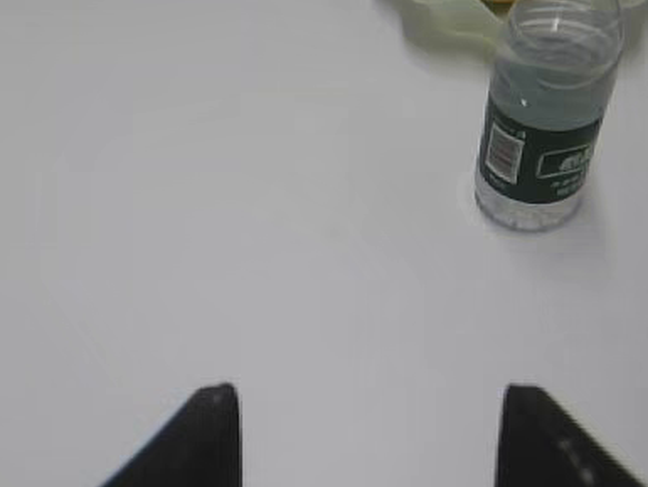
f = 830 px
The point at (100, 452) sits 0.377 meters from the camera.
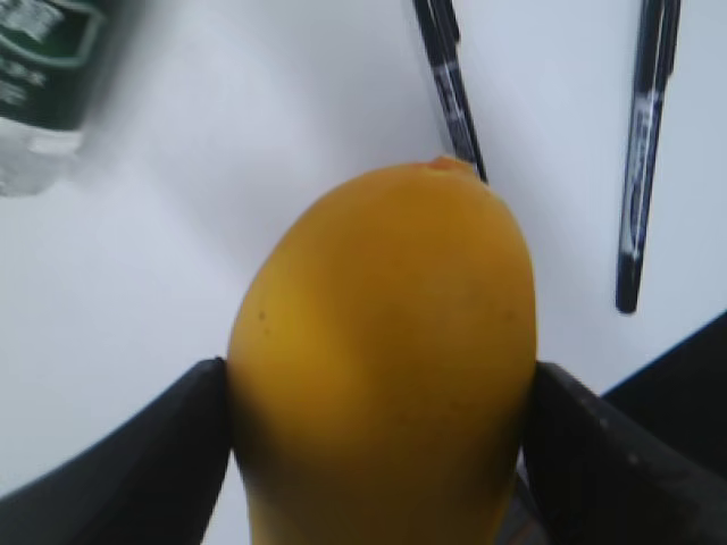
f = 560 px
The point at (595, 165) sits 0.235 meters from the camera.
